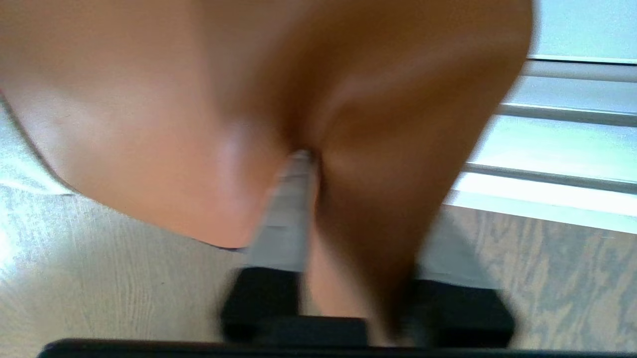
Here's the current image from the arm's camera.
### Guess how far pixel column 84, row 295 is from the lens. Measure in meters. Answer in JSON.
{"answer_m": 0.470}

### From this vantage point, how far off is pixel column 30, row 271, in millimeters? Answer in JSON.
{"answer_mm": 488}

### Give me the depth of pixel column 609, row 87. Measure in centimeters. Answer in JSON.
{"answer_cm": 18.0}

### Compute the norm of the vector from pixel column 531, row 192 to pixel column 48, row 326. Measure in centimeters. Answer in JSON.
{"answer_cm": 70.8}

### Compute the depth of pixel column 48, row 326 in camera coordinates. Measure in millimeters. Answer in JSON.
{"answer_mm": 525}

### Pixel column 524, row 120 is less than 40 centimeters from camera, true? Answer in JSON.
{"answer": true}

